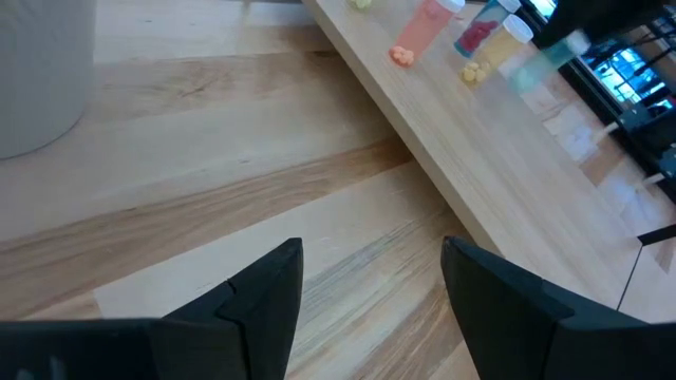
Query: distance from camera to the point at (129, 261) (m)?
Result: approx. 0.17 metres
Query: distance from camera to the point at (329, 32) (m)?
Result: approx. 0.27 metres
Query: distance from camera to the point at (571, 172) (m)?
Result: approx. 0.33 metres
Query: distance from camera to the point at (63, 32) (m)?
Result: approx. 0.14 metres
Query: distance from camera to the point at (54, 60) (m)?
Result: approx. 0.14 metres
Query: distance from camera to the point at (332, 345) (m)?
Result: approx. 0.19 metres
